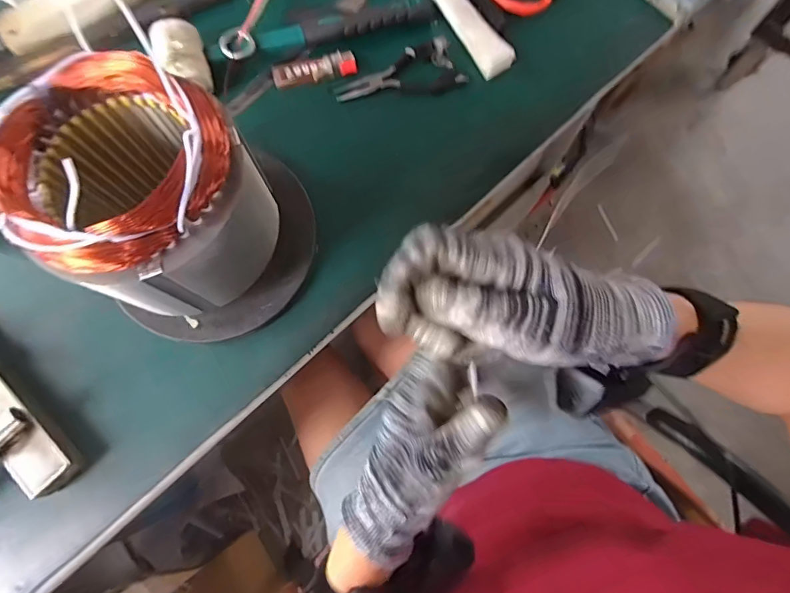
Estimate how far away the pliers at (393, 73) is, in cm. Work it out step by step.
Edges: (337, 101), (452, 60)
Physical size across the line of sight ≈ 12.8 cm
Apparent size = √((452 - 337)² + (101 - 60)²) = 122 px
Focal length ≈ 460 px
Depth = focal length × physical size / apparent size = 460 × 12.8 / 122 = 48.3 cm
